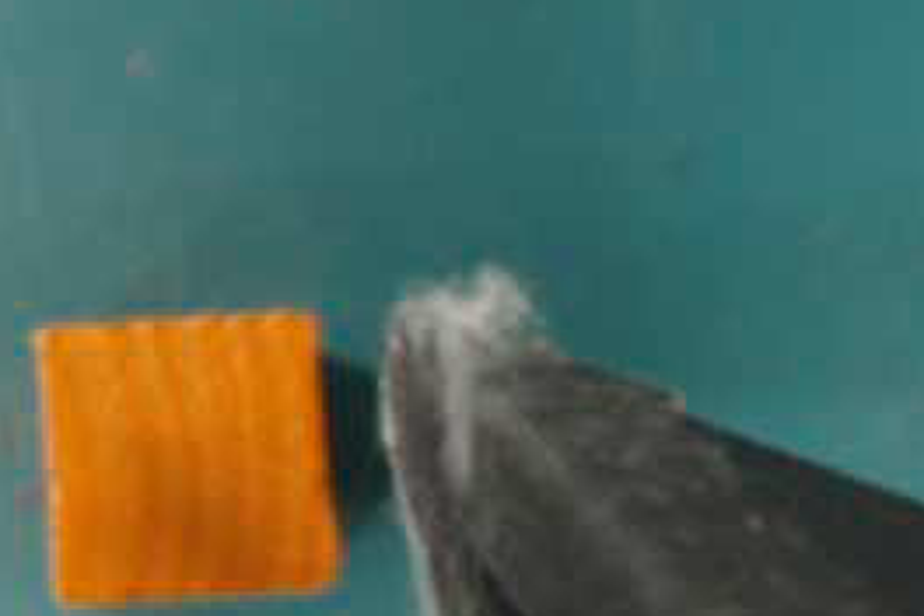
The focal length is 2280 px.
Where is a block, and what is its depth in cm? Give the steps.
Location: (183, 460)
Edges: (47, 470), (326, 449)
Apparent size = sqrt((326 - 47)^2 + (470 - 449)^2) = 280 px
Physical size ≈ 2.4 cm
Depth = focal length * physical size / apparent size = 2280 * 2.4 / 280 = 19.5 cm
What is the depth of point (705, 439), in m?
0.124
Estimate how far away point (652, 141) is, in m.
0.228
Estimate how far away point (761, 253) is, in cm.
22.6
